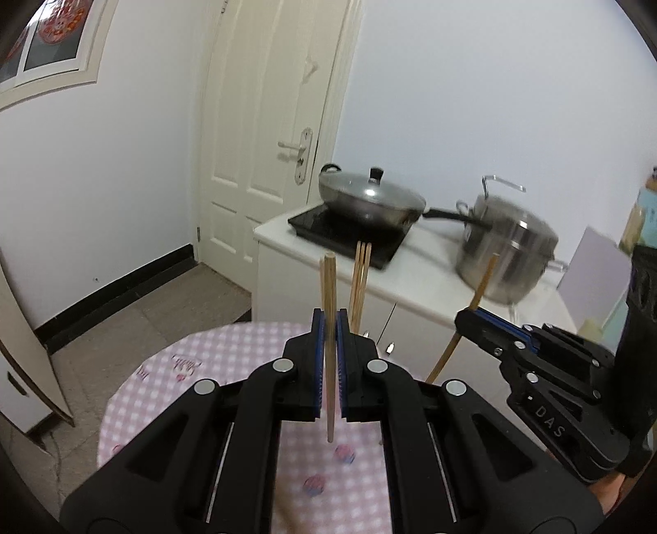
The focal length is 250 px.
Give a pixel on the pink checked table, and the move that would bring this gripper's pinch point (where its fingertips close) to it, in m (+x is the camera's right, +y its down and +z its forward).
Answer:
(185, 370), offset (-0.238, 0.158, 0.203)

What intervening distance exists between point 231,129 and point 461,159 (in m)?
1.122

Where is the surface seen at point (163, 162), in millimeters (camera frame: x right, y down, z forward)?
(-1018, -549, 1227)

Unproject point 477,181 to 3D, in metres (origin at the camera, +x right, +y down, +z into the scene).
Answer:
(0.518, -0.252, 0.768)

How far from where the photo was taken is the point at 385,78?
76.7 centimetres

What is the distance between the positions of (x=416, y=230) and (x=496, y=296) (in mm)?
407

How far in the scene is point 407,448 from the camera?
0.045 metres

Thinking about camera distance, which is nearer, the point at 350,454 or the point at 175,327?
the point at 350,454

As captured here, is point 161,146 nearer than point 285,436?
No

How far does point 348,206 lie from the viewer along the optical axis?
632mm

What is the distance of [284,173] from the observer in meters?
1.125

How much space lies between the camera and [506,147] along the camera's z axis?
671 mm

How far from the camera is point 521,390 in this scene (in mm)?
80

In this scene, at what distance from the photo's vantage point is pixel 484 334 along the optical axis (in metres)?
0.126

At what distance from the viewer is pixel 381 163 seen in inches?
35.81

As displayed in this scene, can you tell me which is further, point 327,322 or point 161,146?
point 161,146

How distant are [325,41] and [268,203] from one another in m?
0.830

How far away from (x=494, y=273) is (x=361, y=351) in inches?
23.95
